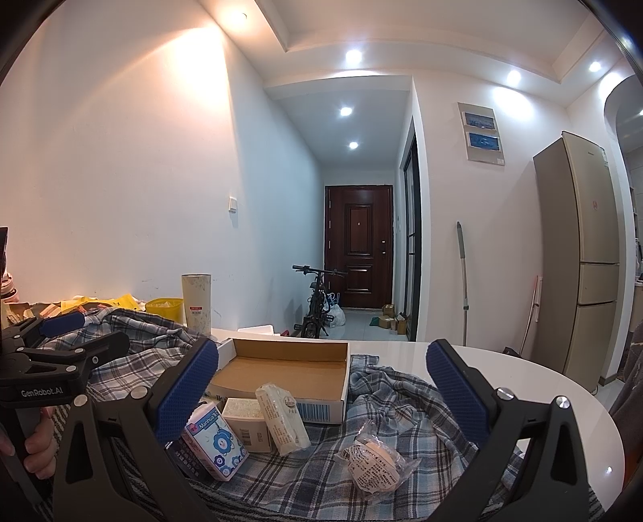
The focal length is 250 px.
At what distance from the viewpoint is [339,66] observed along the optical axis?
1475mm

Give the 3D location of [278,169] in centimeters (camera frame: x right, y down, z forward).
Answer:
(-39.4, -94.2, 219.3)

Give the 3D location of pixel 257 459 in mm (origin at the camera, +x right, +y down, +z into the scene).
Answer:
(-67, 205, 201)

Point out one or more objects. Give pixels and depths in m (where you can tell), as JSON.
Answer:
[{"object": "wrapped bar", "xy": [283, 418], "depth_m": 0.205}, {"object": "wrapped pastry", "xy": [376, 462], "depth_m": 0.153}, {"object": "white round table", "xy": [523, 374]}, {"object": "flowered tissue pack", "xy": [215, 440], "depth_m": 0.175}]

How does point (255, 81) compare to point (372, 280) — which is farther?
point (372, 280)

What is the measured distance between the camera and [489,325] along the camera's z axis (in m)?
1.37

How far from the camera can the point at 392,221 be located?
160.22 inches

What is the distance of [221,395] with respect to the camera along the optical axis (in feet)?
0.92

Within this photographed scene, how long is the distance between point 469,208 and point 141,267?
1.85 metres

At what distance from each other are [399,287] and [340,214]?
165.0 centimetres

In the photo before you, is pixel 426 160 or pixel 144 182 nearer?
pixel 144 182

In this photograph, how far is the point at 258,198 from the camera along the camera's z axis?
6.074ft

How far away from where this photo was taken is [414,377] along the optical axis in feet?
1.11

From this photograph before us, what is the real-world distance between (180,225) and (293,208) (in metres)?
1.77

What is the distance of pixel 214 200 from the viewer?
1298 mm

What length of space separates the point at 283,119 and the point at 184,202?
1694mm

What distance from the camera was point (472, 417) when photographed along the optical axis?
0.06m

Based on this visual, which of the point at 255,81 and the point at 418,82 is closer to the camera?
the point at 418,82
